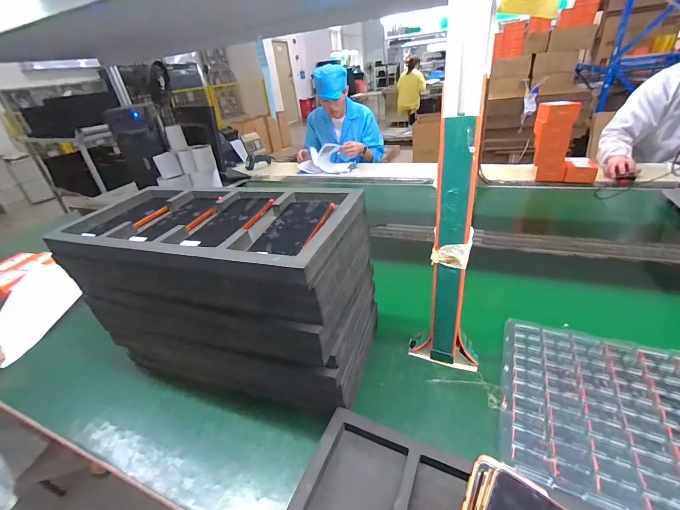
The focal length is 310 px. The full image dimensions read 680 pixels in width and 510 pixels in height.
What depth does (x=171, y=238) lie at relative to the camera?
0.450 meters

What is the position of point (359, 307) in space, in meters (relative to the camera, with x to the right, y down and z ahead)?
(0.032, 0.088, 0.525)

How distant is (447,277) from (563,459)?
0.280 meters

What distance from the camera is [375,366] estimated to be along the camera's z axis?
59.6cm

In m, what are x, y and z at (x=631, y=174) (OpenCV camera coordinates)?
(1.116, -0.309, 1.201)

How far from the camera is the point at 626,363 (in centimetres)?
53.0

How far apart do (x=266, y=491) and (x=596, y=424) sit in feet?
1.578

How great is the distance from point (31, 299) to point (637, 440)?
4.837 feet

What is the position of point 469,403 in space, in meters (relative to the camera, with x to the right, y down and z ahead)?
(0.212, 0.243, 0.512)

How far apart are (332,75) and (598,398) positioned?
1.901 metres

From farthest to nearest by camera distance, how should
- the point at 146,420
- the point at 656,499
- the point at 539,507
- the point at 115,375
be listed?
the point at 115,375, the point at 146,420, the point at 656,499, the point at 539,507

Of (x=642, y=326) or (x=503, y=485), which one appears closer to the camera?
(x=503, y=485)

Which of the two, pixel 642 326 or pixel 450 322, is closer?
pixel 450 322

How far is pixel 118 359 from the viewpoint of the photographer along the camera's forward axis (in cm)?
104.2

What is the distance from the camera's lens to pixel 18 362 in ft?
2.601

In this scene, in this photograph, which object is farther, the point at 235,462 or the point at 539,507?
the point at 235,462

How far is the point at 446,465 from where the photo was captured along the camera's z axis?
1.362 ft

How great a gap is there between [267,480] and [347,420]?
0.463 feet

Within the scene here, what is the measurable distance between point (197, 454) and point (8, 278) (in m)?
1.105

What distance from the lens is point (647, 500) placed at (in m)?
0.372

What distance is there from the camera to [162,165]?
1.496 m

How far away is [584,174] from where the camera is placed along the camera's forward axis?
4.030ft

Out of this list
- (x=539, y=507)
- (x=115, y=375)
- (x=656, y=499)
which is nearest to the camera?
(x=539, y=507)
